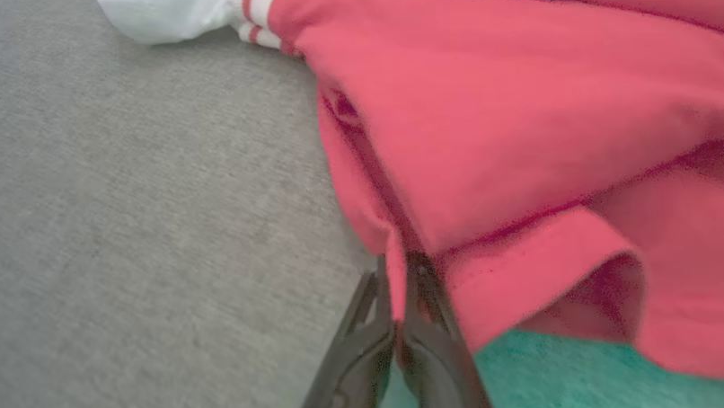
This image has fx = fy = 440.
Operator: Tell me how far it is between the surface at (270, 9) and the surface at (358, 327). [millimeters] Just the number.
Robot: 114
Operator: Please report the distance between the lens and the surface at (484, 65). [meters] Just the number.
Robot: 0.114
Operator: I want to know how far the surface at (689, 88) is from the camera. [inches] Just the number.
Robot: 3.8
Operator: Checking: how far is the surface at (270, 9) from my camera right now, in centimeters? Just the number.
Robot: 15.0
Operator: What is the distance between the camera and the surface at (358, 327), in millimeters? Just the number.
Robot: 81
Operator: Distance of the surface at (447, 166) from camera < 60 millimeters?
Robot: no
